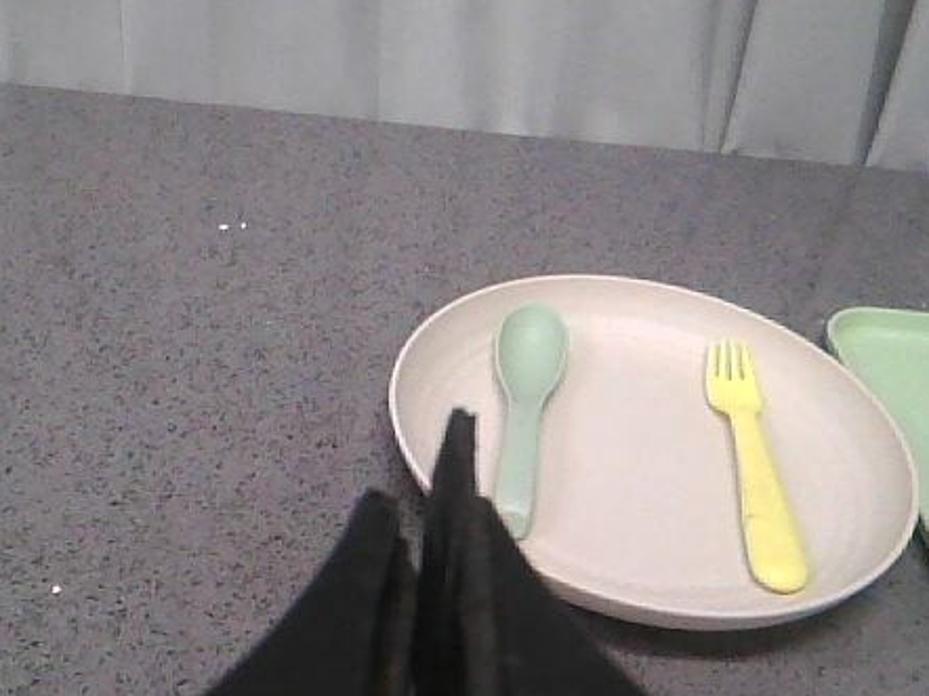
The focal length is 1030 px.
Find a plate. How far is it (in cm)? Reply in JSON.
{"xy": [633, 537], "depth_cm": 42.4}
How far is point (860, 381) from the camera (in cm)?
47.8
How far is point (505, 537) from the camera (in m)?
0.107
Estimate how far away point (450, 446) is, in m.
0.126
